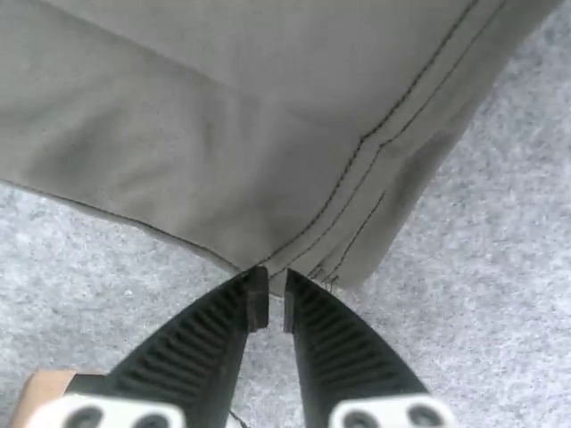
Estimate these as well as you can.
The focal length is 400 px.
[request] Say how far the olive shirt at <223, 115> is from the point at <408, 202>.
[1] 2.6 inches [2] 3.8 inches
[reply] 1
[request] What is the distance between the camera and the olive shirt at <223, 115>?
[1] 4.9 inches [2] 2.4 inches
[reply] 1
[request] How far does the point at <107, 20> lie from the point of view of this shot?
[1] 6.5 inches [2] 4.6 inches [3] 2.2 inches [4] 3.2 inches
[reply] 2
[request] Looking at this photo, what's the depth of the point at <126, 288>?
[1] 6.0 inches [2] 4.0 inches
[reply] 1
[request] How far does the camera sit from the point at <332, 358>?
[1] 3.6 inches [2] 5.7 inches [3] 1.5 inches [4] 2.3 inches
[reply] 1
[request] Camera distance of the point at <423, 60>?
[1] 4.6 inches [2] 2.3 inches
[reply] 1
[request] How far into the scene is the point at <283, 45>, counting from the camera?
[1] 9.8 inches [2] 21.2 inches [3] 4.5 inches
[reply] 3
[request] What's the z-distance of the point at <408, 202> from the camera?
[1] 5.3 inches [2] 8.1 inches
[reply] 1
